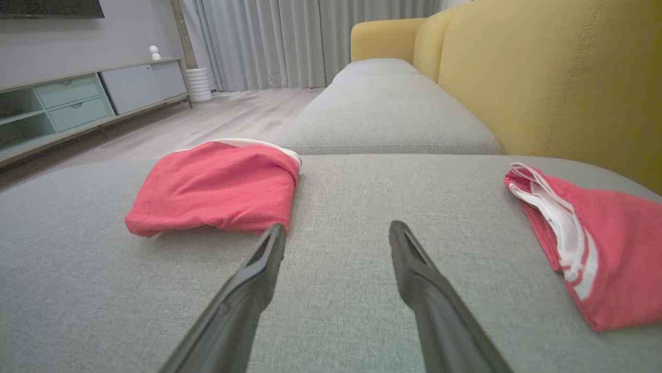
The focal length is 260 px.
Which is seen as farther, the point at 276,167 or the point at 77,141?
the point at 77,141

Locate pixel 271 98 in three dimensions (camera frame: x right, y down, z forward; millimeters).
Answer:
(-690, -1004, 3111)

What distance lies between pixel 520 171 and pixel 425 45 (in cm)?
191.2

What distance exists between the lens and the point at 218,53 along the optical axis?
3673mm

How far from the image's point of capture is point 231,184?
0.282m

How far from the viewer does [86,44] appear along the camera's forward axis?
2097mm

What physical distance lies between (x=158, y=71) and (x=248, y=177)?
9.434 ft

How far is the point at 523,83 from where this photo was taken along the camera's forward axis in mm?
566

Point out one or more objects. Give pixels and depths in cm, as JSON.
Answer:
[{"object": "folded garment", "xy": [218, 189], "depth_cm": 27.7}]

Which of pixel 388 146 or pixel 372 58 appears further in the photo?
pixel 372 58

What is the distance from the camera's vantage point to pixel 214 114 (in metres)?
2.585

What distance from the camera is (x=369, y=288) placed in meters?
0.191

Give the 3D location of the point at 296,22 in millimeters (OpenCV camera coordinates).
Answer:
(-432, -2029, 3383)

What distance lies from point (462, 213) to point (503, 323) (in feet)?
0.398

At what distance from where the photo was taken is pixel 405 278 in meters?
0.083

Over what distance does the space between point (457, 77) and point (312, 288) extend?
1.159 m

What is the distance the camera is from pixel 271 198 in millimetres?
259

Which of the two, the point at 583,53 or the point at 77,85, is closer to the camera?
the point at 583,53
